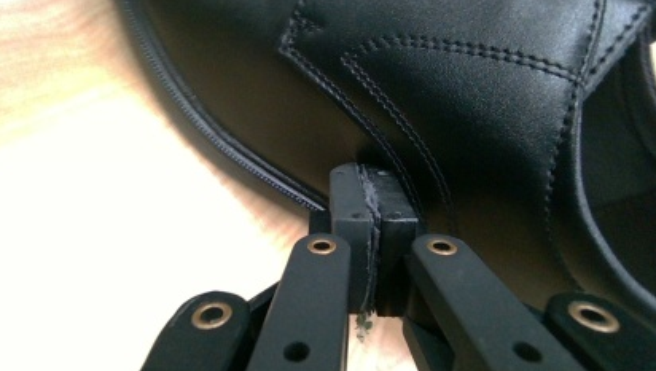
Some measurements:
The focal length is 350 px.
Between the spot at pixel 121,263 and the spot at pixel 67,132, how far is it (metres)? No need to be exact. Return JSON.
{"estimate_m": 0.05}
How far back from the lens is the spot at pixel 320,238 (metres)? No need to be exact. Return JSON.
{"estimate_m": 0.07}
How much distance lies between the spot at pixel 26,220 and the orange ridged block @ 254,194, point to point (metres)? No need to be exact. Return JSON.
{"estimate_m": null}
Next, the distance between the spot at pixel 150,46 and the shoe @ 465,99. (in metres) No need to be exact. Return JSON.
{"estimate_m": 0.09}
